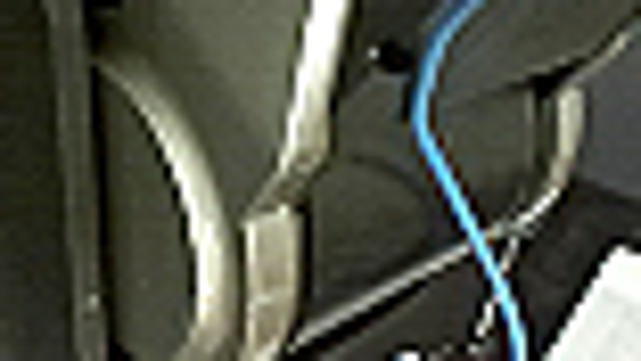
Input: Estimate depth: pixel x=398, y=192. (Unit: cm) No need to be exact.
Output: Roughly 23 cm.
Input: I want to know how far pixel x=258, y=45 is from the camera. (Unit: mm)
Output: Roughly 174 mm.
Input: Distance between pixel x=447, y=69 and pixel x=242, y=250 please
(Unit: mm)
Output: Roughly 70 mm.
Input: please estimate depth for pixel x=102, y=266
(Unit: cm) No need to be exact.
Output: Roughly 23 cm.
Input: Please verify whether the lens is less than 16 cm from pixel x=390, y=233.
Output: No.
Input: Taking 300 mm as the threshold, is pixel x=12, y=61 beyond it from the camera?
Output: No.
